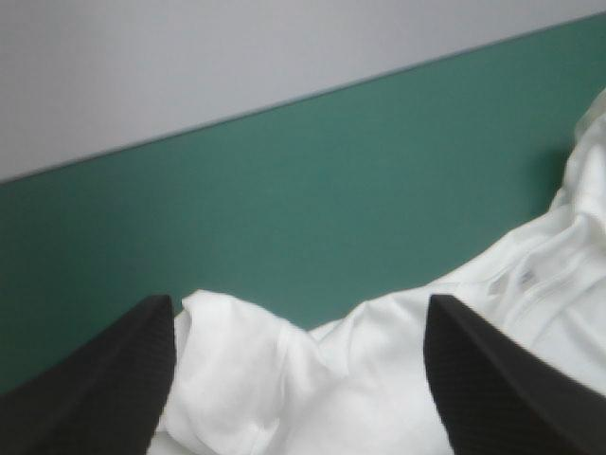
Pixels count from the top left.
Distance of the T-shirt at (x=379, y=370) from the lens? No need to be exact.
12in
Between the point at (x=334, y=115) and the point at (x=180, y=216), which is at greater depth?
the point at (x=334, y=115)
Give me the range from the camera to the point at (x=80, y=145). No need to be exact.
14in
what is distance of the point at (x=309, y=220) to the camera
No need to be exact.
14in
